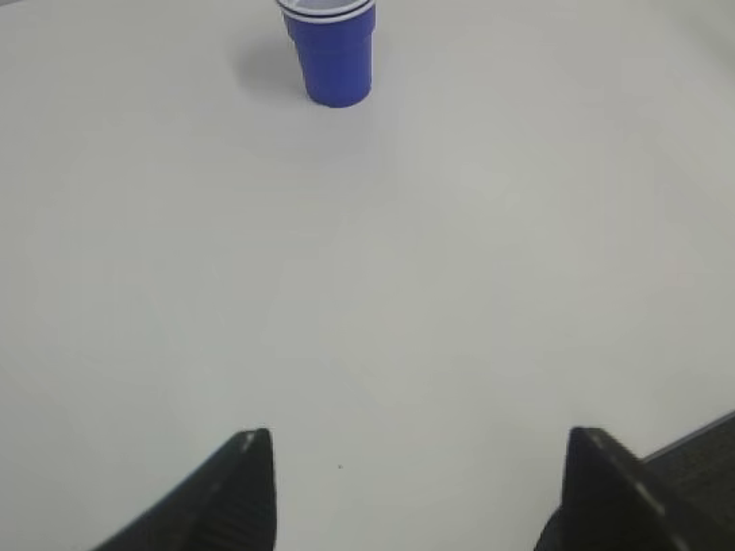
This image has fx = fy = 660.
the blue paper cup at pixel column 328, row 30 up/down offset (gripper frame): up 0.08 meters
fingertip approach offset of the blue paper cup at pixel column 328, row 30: 0.22 meters
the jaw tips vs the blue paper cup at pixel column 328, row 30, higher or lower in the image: lower
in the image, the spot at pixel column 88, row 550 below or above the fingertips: below
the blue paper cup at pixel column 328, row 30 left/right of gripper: left
